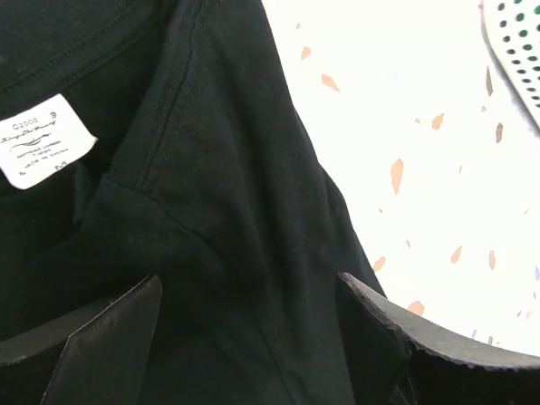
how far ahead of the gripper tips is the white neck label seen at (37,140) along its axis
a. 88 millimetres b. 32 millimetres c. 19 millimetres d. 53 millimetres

c

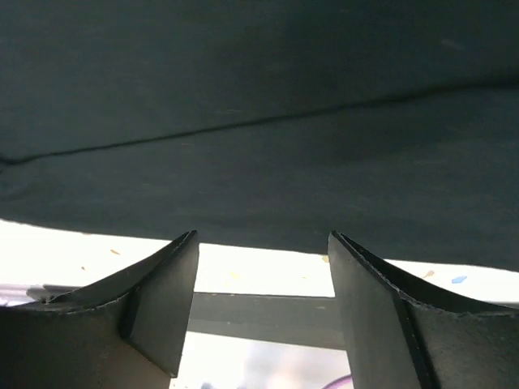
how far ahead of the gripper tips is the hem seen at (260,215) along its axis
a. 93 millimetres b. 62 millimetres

b

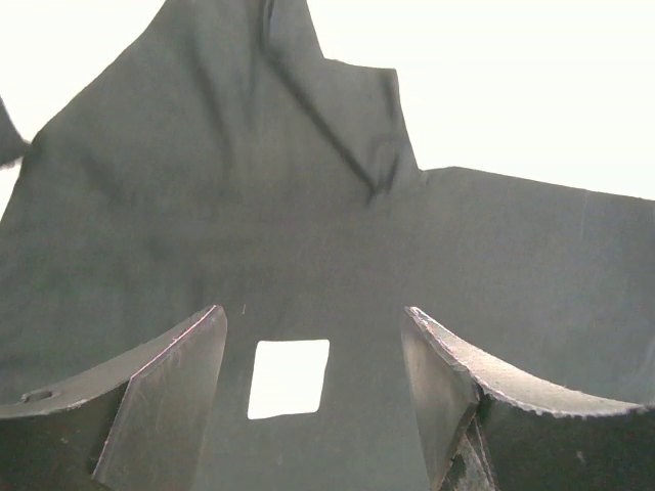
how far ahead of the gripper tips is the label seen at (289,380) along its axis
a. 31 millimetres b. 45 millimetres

a

